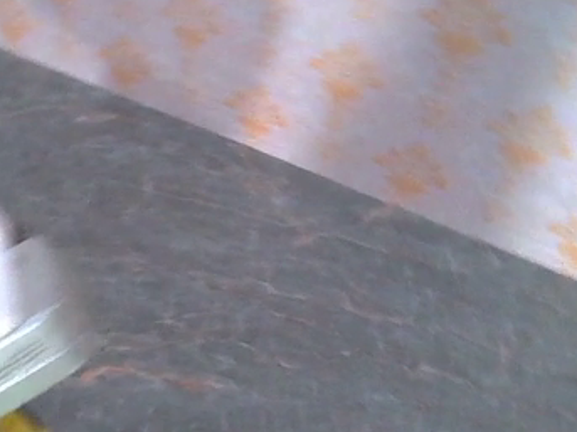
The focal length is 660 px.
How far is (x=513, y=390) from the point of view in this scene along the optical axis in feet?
1.468

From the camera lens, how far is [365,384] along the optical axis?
0.432 m

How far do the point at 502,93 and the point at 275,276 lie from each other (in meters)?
0.206

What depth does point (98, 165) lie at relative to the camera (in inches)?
21.95

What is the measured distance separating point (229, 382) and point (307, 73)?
0.862ft

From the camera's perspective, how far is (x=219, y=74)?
0.584 metres

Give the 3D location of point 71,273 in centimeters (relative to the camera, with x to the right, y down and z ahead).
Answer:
(-15.7, 4.1, 46.1)

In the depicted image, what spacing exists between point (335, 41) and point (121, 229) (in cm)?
21.9

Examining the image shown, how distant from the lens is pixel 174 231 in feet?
1.679

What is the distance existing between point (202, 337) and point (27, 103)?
0.320 m

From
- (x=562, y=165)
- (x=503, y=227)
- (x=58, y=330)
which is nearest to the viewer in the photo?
(x=58, y=330)

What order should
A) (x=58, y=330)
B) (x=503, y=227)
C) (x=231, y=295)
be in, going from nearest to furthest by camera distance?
(x=58, y=330) < (x=231, y=295) < (x=503, y=227)

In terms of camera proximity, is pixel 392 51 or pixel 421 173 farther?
pixel 421 173

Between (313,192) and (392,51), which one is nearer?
(392,51)

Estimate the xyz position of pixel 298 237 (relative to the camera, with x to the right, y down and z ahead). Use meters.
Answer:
(0.007, 0.018, 0.527)

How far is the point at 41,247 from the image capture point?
18.8 centimetres

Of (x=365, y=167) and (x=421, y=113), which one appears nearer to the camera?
(x=421, y=113)

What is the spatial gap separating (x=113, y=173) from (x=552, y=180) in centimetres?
34.4

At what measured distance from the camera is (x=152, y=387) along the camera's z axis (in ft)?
1.317

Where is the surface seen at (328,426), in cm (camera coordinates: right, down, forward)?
(2.5, 13.0, 40.2)

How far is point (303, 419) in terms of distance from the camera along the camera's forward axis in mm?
403

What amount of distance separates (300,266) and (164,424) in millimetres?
171

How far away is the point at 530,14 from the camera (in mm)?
455
